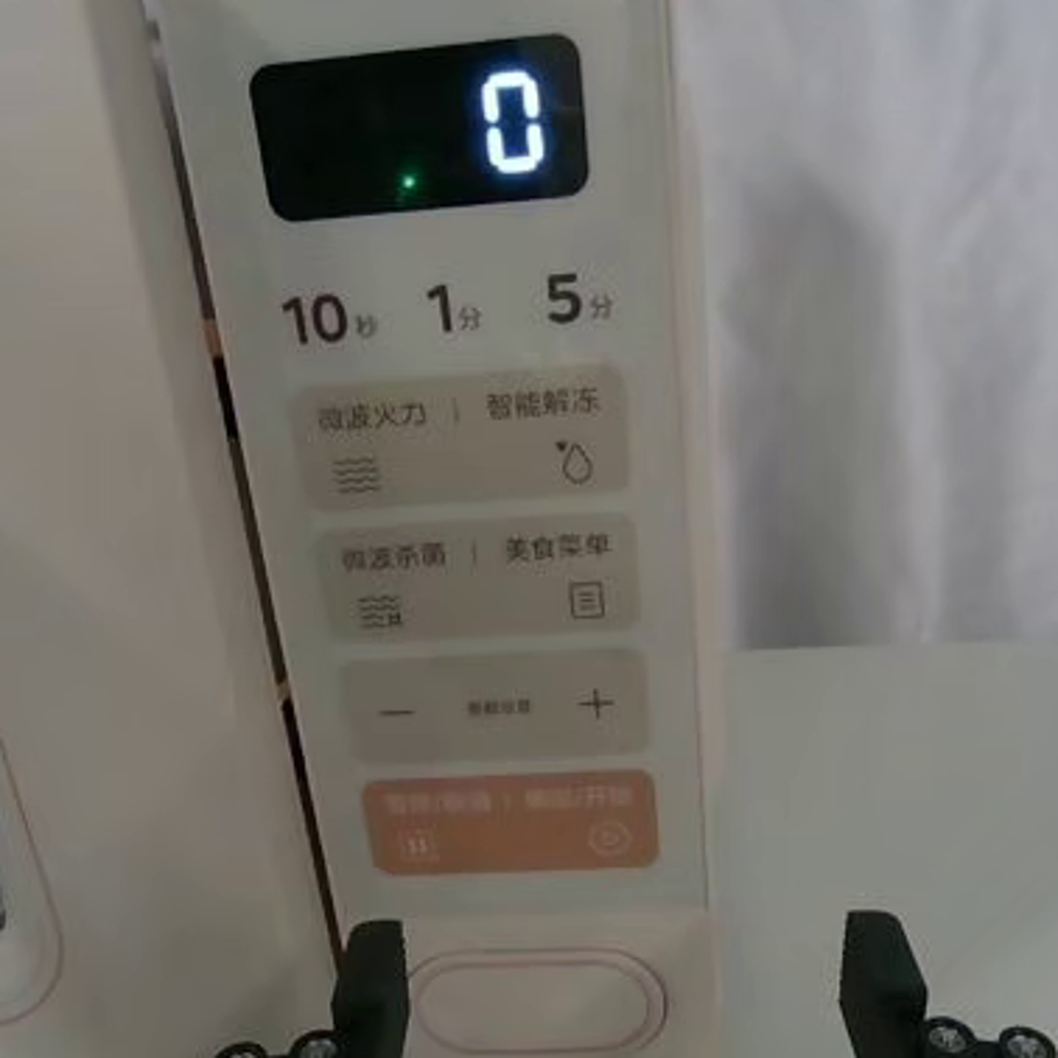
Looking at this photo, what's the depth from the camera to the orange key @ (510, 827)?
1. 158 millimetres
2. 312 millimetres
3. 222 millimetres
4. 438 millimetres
3.
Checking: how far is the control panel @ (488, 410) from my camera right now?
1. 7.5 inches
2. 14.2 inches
1.
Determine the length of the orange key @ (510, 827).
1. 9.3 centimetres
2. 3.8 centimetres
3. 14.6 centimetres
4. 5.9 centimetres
4.
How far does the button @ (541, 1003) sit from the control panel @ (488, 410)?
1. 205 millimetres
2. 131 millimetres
2.
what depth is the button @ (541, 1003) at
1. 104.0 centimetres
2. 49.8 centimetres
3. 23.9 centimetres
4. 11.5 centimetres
3.
